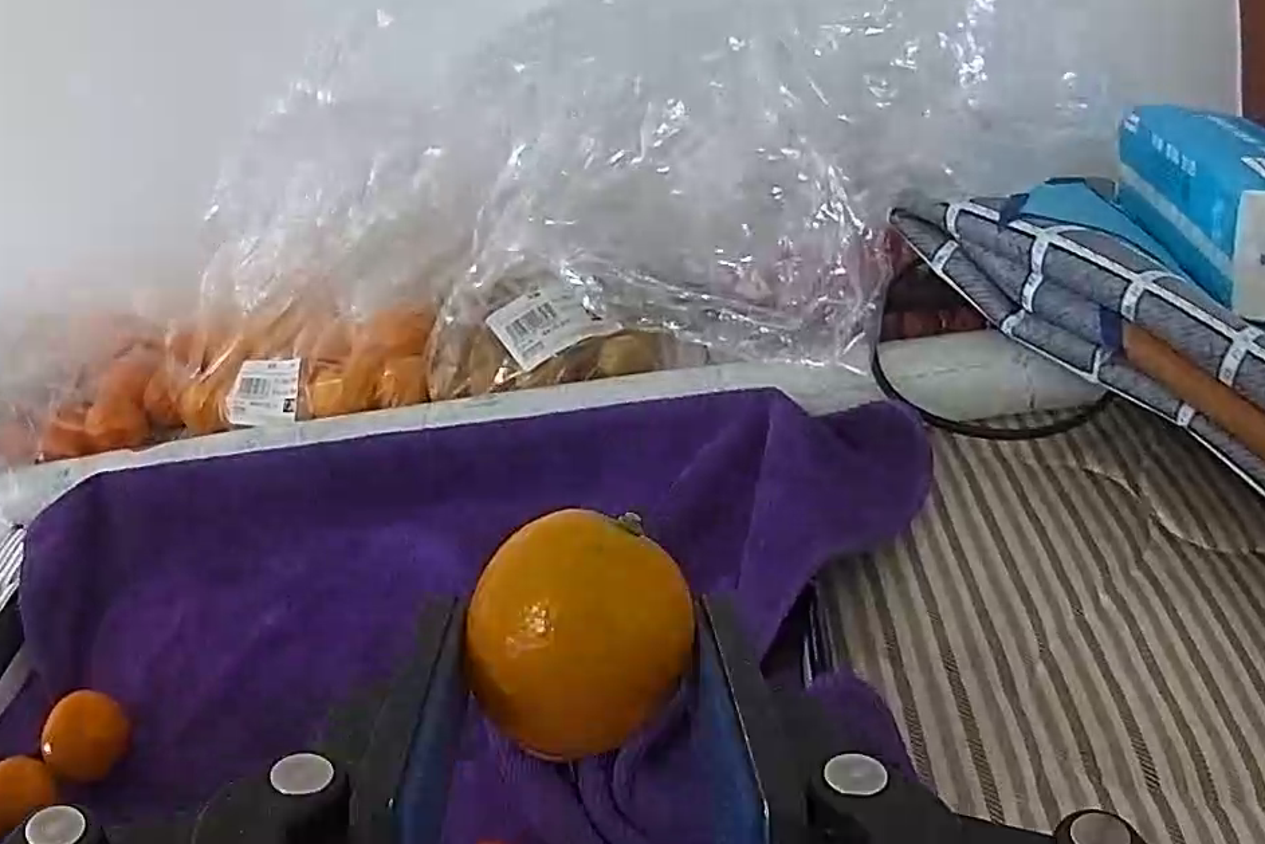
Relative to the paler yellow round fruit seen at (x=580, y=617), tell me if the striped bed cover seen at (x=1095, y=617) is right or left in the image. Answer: Right.
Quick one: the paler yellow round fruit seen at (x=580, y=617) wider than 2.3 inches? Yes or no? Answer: No.
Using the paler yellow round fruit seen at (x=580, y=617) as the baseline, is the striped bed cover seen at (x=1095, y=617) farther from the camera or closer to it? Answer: Farther.
